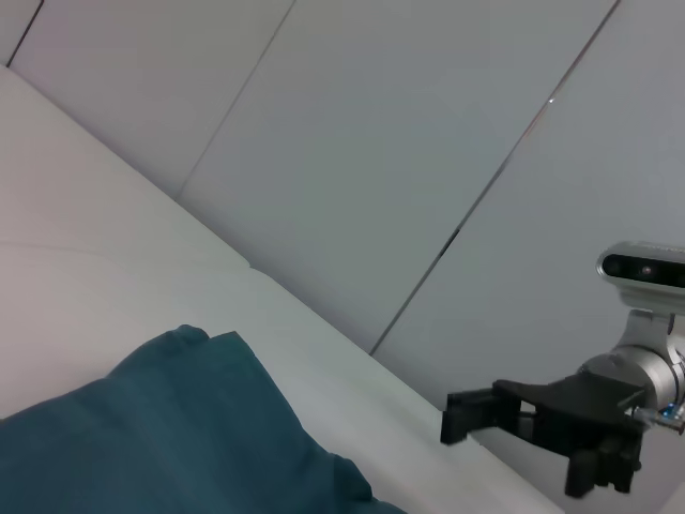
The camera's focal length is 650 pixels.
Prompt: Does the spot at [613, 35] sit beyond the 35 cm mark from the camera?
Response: Yes.

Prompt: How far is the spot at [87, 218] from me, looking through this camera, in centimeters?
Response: The camera is 68.3 cm from the spot at [87, 218].

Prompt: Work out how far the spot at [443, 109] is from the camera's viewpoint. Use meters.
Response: Depth: 0.854 m.

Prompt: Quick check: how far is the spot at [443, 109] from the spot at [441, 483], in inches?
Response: 18.7 in or so.

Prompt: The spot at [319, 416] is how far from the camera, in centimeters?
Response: Looks like 57.9 cm.

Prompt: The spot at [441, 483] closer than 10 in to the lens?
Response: No.

